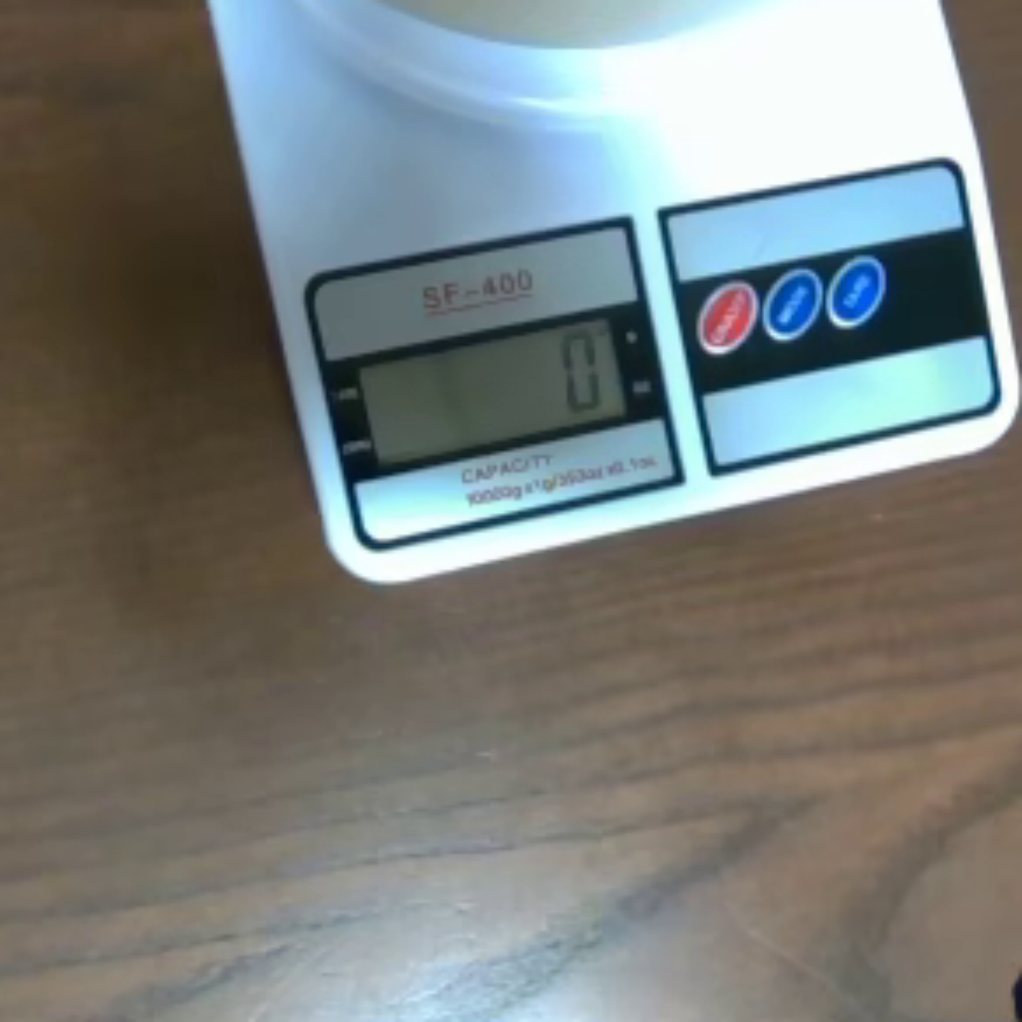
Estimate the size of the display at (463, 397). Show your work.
True size ≈ 5.1 cm
Opposite edges: (367, 418), (617, 366)
Apparent size = √((617 - 367)² + (418 - 366)²) = 255 px
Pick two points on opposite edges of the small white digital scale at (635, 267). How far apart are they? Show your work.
True size ≈ 14.8 cm
Opposite edges: (265, 247), (960, 97)
Apparent size = √((960 - 265)² + (247 - 97)²) = 711 px
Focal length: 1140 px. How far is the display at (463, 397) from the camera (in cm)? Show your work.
Distance = focal length × true size / apparent size = 1140 × 5.1 / 255 = 22.8 cm
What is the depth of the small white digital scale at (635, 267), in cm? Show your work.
Distance = focal length × true size / apparent size = 1140 × 14.8 / 711 = 23.7 cm
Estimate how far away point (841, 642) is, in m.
0.249
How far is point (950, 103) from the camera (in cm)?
23.9
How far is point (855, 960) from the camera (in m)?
0.243
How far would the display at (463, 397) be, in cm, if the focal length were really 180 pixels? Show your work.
Distance = focal length × true size / apparent size = 180 × 5.1 / 255 = 3.6 cm
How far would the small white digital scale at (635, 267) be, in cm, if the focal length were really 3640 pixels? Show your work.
Distance = focal length × true size / apparent size = 3640 × 14.8 / 711 = 75.8 cm
